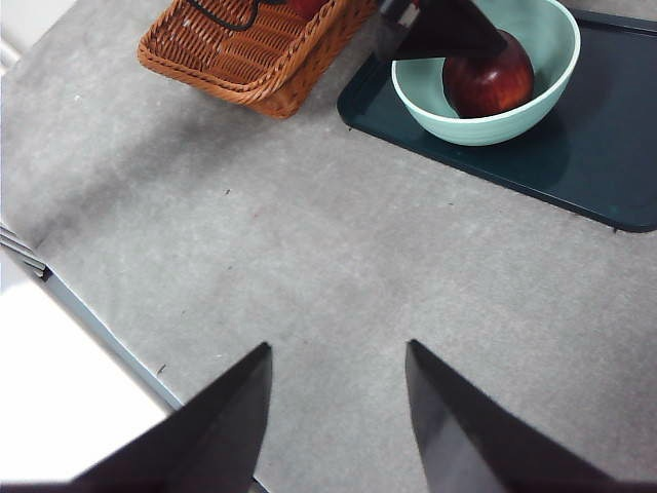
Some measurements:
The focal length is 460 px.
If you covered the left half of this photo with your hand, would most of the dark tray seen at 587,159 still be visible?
yes

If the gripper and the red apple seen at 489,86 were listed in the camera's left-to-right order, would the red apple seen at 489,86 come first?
no

